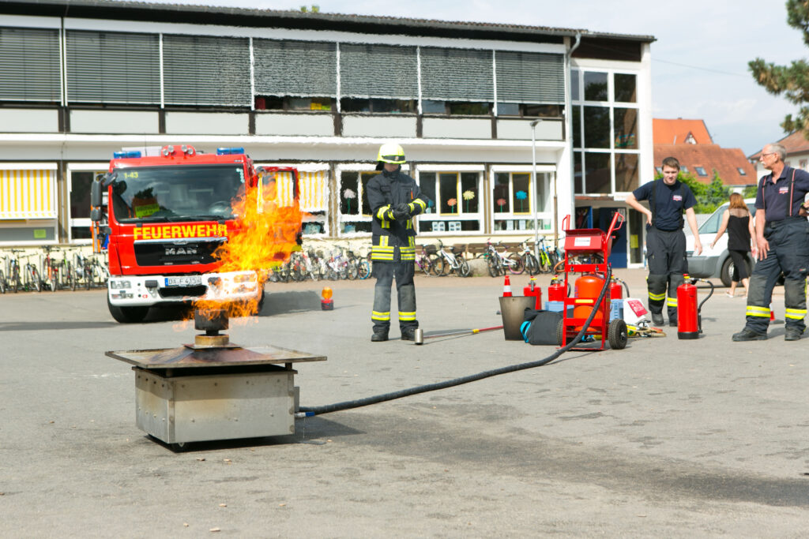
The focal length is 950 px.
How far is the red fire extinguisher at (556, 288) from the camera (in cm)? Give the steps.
Endpoints: (555, 276), (555, 301)
Physical size: about 30.2 cm
Apparent size = 301 - 276 = 25 px
Depth = focal length * physical size / apparent size = 950 * 30.2 / 25 = 1147.6 cm
